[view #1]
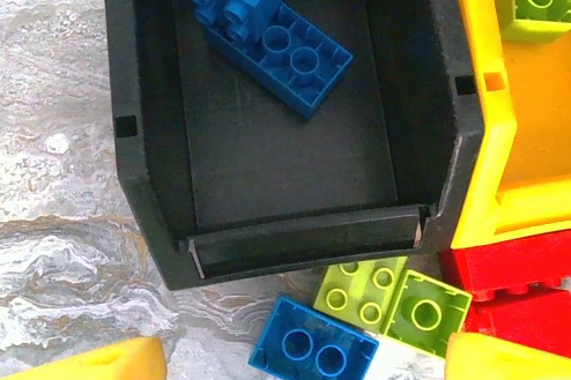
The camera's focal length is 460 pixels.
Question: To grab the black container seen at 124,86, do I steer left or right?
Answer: left

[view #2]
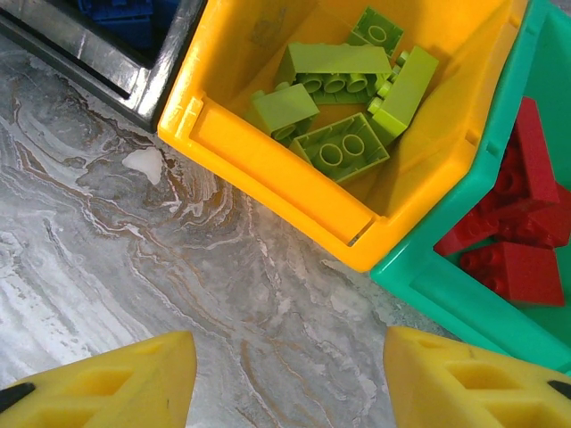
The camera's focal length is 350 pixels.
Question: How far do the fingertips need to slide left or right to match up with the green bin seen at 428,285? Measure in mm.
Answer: 66 millimetres to the right

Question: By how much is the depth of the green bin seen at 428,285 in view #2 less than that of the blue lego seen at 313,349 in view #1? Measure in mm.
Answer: 36 millimetres

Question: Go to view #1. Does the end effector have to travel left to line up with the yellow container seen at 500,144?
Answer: no

